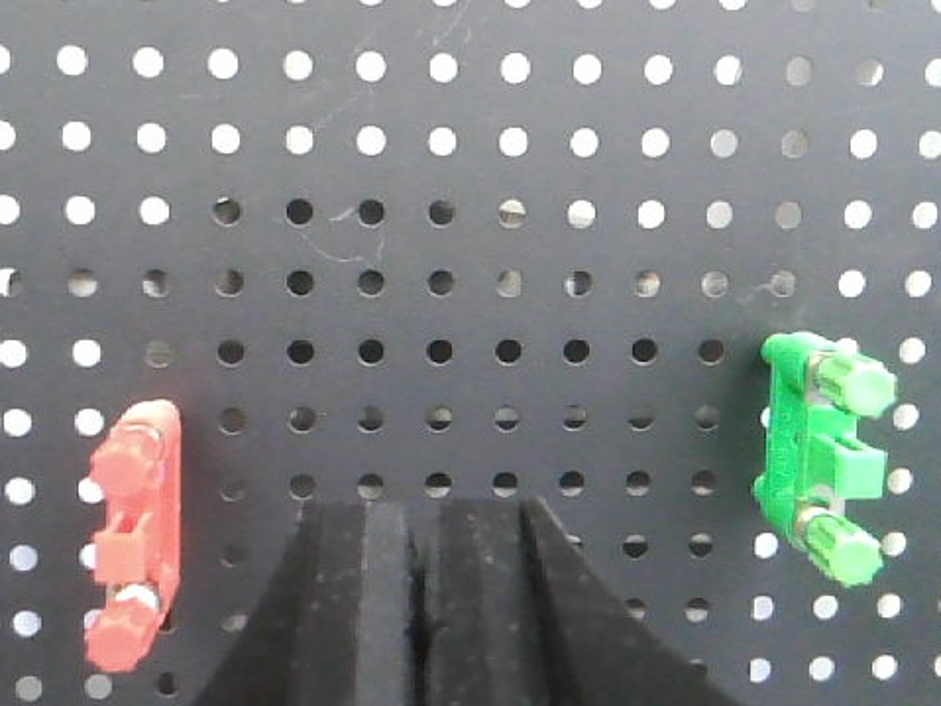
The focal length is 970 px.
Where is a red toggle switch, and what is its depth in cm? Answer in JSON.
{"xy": [136, 529], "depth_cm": 19.5}
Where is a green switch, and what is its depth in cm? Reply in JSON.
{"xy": [824, 461], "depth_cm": 20.1}
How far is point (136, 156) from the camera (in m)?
0.212
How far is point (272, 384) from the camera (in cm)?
22.1
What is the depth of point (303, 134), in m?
0.214
